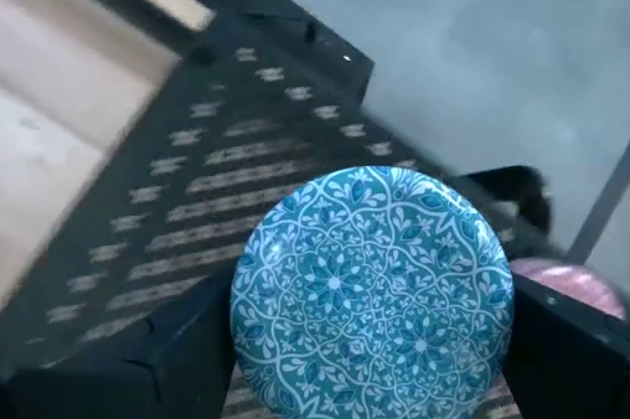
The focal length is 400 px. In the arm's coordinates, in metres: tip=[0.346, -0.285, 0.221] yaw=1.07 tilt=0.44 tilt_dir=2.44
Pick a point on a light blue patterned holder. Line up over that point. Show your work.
Light blue patterned holder: pixel (371, 299)
Where the gripper would land: (369, 280)
Error right in the image ≈ -0.005 m
Error up in the image ≈ -0.002 m
Image right, in the arm's axes = (cos(yaw), sin(yaw)) = (cos(1.07), sin(1.07)) = (0.480, 0.877)
Image up, in the arm's axes = (-sin(yaw), cos(yaw)) = (-0.877, 0.480)
Move = error right × image right + error up × image up = -0.005 × (0.480, 0.877) + (-0.002) × (-0.877, 0.480) = (-0.001, -0.005) m
New position = tip + move = (0.346, -0.285) + (-0.001, -0.005) = (0.345, -0.290) m
Length of the move = √((-0.001)² + (-0.005)²) = 0.005 m
Already lined up (within 0.02 m)? 0.005 < 0.02, so yes
